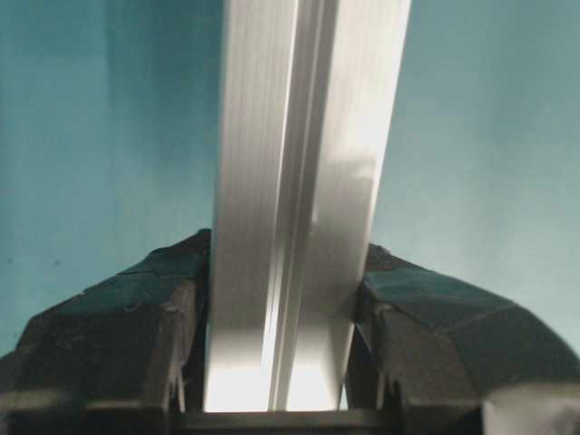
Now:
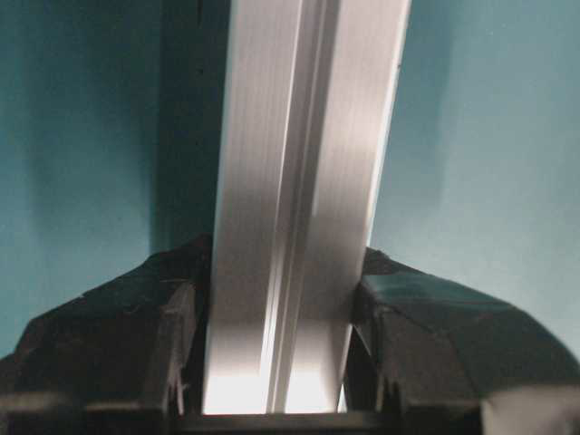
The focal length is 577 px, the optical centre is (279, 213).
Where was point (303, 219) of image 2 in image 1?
moved
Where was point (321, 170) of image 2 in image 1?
moved
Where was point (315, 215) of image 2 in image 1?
moved
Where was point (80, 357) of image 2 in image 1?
on the gripper
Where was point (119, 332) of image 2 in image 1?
on the gripper
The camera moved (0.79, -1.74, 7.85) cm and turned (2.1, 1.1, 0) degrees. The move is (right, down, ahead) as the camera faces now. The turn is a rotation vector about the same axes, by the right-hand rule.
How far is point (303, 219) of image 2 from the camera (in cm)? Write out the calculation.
In image 1: it moved, so can't triangulate
Estimated depth ≈ 11.2 cm
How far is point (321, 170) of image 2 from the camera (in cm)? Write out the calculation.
In image 1: it moved, so can't triangulate
Estimated depth ≈ 10.7 cm
